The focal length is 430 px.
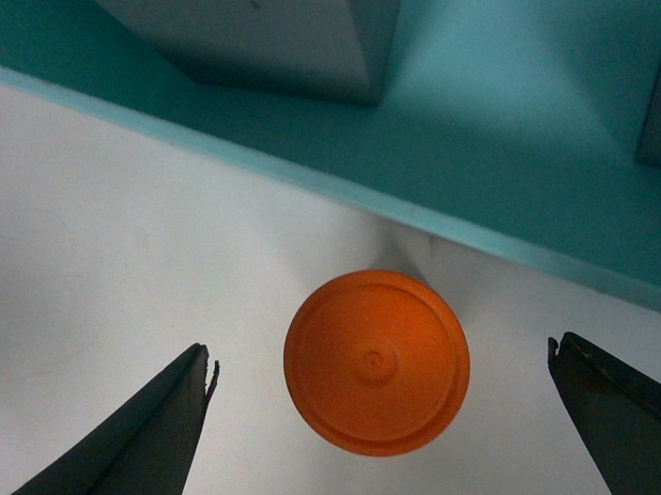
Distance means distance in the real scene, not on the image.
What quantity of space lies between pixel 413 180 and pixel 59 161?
17.9cm

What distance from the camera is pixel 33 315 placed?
216 millimetres

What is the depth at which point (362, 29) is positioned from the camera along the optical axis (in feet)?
0.421

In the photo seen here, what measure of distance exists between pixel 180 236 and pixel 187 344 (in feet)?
0.167

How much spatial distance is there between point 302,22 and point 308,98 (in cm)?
6.6

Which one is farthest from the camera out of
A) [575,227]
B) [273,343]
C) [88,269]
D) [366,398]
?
[88,269]

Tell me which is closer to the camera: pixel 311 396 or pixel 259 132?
pixel 311 396

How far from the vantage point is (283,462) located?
0.616ft

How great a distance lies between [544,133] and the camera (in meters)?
0.172

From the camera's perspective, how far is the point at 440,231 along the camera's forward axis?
3.31 inches

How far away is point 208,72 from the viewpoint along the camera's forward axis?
182 millimetres

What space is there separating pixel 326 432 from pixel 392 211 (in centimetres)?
5.9

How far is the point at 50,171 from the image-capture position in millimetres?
218

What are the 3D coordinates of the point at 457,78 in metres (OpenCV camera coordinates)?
(0.053, -0.071, 0.180)

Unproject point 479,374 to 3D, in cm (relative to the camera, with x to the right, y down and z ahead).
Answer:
(6.2, 5.3, 17.5)

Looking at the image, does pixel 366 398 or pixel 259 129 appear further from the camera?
pixel 259 129

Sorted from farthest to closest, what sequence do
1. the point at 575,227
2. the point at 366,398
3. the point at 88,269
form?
1. the point at 88,269
2. the point at 575,227
3. the point at 366,398

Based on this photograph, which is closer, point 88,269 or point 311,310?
point 311,310

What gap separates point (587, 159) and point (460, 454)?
0.429 ft

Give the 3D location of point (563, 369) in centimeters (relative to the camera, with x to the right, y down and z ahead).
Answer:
(5.4, 2.8, 9.7)

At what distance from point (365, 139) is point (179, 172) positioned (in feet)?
0.295

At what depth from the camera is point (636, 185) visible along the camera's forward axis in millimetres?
165

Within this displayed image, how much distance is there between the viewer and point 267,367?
0.190 meters
